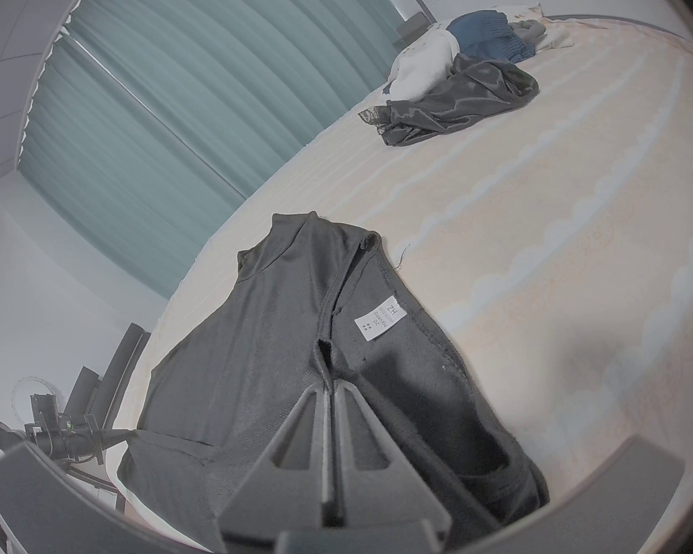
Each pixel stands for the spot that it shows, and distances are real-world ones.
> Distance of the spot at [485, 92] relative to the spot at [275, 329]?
Best guess: 13.8 inches.
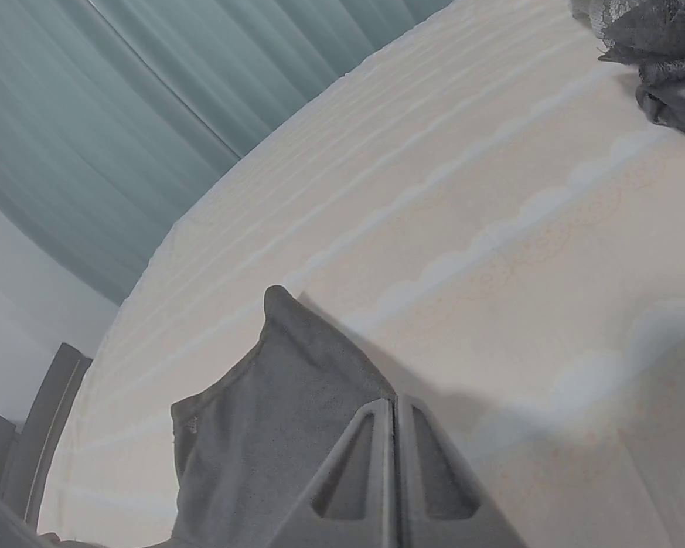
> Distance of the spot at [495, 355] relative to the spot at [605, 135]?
Best guess: 5.1 inches.
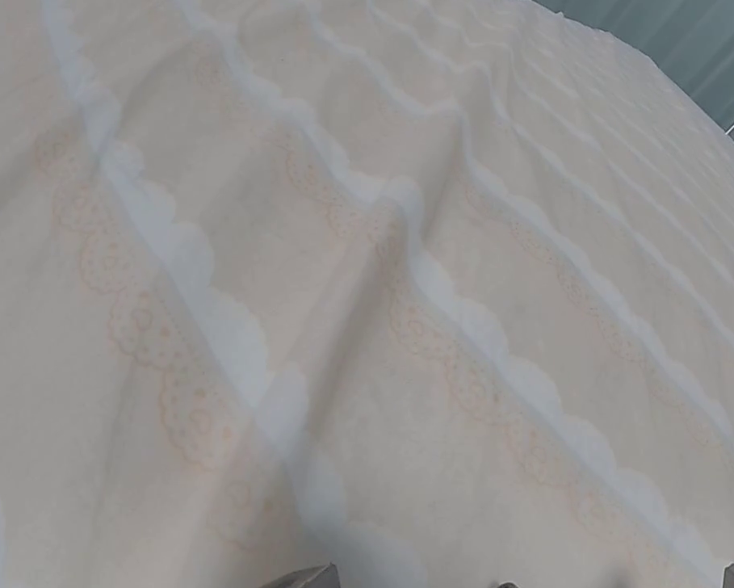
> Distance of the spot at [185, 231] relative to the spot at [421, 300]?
Best guess: 3.1 inches.
